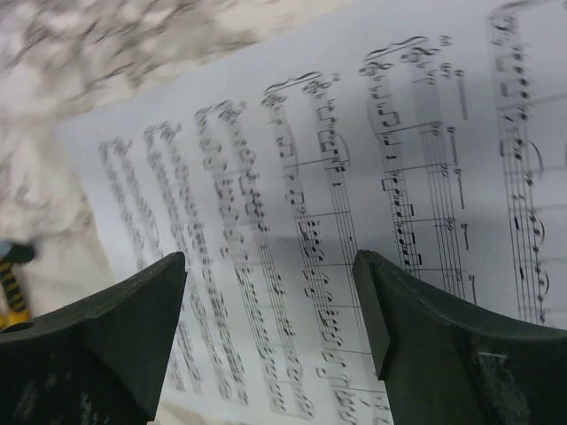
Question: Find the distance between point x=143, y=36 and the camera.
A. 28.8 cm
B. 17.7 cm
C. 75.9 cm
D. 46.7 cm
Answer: B. 17.7 cm

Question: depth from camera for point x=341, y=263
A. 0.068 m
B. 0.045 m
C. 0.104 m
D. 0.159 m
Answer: D. 0.159 m

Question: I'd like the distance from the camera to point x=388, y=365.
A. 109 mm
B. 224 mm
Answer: A. 109 mm

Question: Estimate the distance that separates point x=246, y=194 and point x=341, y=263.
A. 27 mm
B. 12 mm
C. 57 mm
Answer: C. 57 mm

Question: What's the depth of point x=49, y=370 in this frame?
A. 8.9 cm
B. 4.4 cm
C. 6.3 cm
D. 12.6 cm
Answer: C. 6.3 cm

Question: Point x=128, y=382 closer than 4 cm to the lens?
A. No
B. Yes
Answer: A. No

